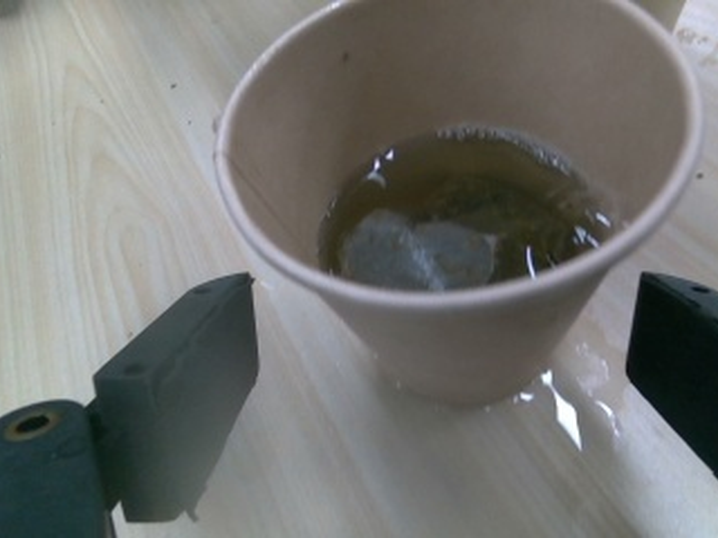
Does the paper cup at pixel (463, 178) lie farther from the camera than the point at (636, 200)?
Yes.
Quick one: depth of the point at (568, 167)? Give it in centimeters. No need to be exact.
10
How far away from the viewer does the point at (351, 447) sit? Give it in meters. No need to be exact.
0.13
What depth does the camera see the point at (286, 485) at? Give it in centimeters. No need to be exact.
13
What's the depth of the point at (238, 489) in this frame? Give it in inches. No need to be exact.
5
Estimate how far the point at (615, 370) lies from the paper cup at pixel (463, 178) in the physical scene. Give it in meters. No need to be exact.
0.07
